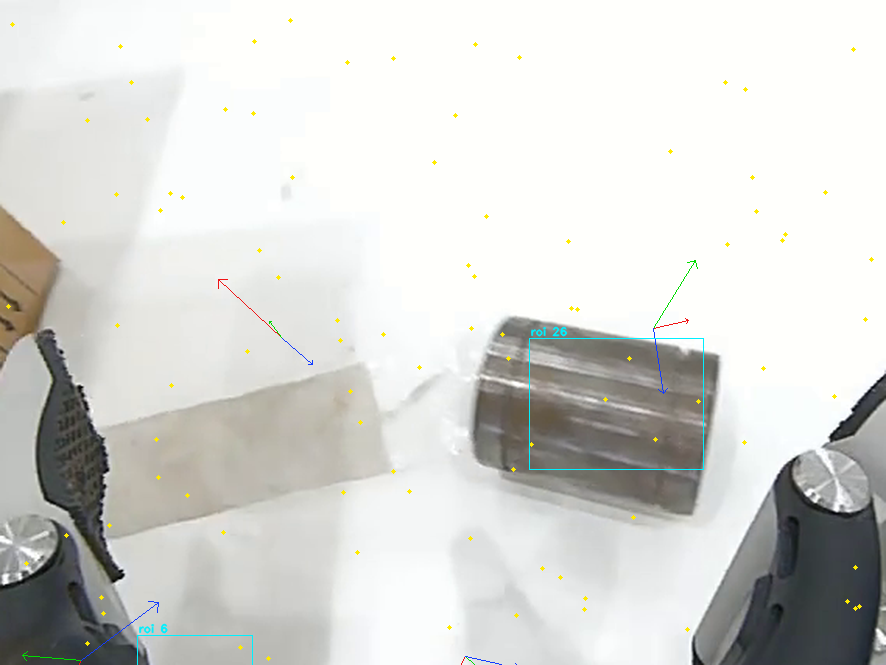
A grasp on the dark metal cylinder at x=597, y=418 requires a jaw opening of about 7.2cm.
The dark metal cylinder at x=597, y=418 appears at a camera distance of 22.3cm.
